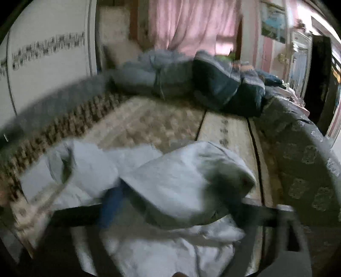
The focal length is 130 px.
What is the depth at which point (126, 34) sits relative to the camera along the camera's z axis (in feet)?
4.798

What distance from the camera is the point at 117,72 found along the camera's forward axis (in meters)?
1.109

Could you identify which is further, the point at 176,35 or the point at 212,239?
the point at 176,35

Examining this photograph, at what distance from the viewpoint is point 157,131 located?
0.649 m

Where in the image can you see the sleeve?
[181,170]

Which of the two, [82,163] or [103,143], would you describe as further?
[103,143]

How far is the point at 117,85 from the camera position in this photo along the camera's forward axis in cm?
115.2

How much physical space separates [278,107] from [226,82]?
385 millimetres

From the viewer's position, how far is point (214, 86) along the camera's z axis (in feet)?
2.542

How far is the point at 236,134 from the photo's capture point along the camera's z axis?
65.4 centimetres

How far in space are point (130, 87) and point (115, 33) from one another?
1171 millimetres

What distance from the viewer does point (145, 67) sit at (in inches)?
41.92

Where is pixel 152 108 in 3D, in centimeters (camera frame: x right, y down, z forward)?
(-12.6, -21.2, 86.9)

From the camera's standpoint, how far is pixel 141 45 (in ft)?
5.433

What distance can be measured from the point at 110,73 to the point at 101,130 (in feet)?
3.056

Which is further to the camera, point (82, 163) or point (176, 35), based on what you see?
point (176, 35)

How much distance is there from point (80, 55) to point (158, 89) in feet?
3.414

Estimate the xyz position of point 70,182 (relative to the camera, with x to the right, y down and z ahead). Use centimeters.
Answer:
(-32.3, 13.4, 31.1)
